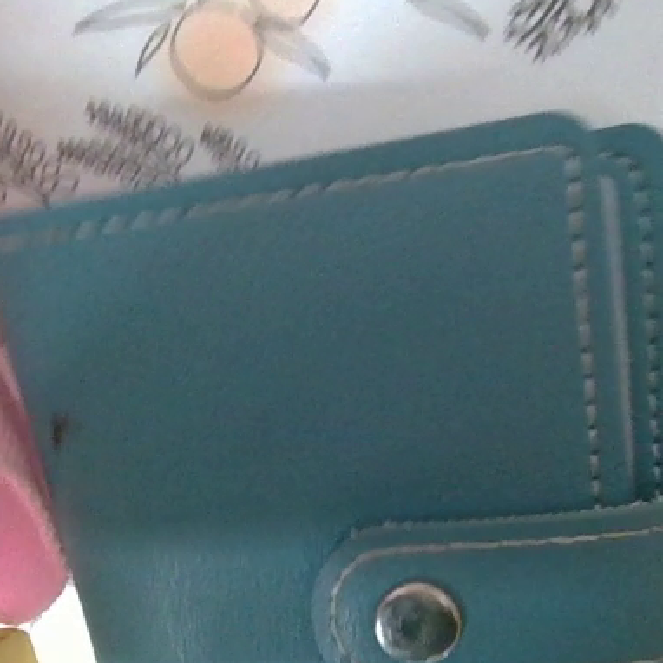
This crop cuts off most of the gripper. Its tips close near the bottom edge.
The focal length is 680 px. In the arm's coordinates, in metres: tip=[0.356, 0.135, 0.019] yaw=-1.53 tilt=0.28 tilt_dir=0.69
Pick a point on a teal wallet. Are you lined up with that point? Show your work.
Teal wallet: pixel (394, 538)
Where the gripper would land: (364, 658)
Error right in the image ~ 0.006 m
Error up in the image ~ 0.024 m
Image right, in the arm's axes = (cos(yaw), sin(yaw)) = (cos(-1.53), sin(-1.53)) = (0.041, -0.999)
Image up, in the arm's axes = (-sin(yaw), cos(yaw)) = (0.999, 0.041)
Move = error right * image right + error up * image up = 0.006 * (0.041, -0.999) + 0.024 * (0.999, 0.041) = (0.024, -0.005) m
New position = tip + move = (0.356, 0.135) + (0.024, -0.005) = (0.380, 0.130) m
Length of the move = sqrt(0.024**2 + (-0.005)**2) = 0.025 m
Lined up (within 0.02 m)? 0.025 >= 0.02, so no
